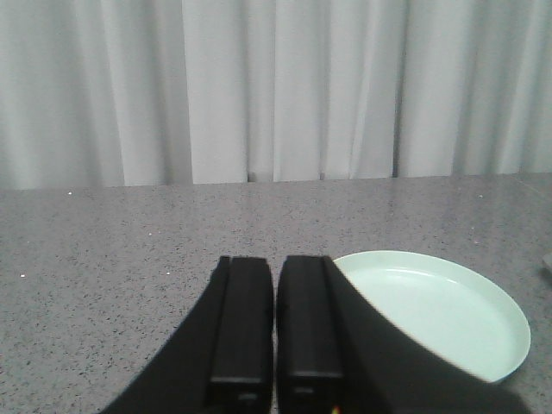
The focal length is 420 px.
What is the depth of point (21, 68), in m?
0.670
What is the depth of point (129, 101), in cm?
68.8
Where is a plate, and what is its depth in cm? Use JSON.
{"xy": [449, 308], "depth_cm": 39.7}
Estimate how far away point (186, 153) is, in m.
0.751
